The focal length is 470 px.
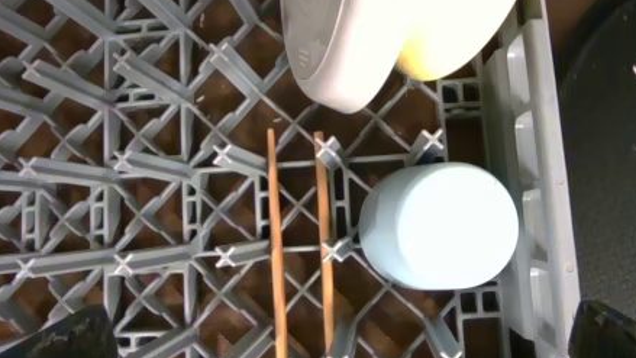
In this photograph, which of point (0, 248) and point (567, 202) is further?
point (0, 248)

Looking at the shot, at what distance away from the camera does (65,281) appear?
338mm

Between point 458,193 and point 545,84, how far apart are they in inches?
2.71

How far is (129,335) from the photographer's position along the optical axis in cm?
32.7

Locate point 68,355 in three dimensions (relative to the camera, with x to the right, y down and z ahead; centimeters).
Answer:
(-4.3, 3.0, 8.4)

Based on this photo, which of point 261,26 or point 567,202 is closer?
point 567,202

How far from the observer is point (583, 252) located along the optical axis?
298mm

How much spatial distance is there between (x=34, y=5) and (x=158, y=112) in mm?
133

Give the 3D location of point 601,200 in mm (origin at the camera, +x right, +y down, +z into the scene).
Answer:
(188, 14, 299)

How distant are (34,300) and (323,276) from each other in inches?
8.31

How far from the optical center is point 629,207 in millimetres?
296

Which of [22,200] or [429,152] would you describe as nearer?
[429,152]

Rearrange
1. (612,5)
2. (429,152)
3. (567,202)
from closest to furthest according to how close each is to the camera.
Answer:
1. (567,202)
2. (429,152)
3. (612,5)

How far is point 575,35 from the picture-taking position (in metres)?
0.308

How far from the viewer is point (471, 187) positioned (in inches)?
8.38

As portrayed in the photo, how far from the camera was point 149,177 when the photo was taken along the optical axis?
13.36 inches

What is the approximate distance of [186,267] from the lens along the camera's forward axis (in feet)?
1.068

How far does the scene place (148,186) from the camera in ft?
1.113

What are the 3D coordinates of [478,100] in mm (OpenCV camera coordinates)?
(109, -53, 310)

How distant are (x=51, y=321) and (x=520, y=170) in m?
0.321

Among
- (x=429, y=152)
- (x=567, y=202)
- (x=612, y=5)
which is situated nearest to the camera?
(x=567, y=202)

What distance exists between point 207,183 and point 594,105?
0.886ft

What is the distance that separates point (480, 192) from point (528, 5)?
10.1 centimetres
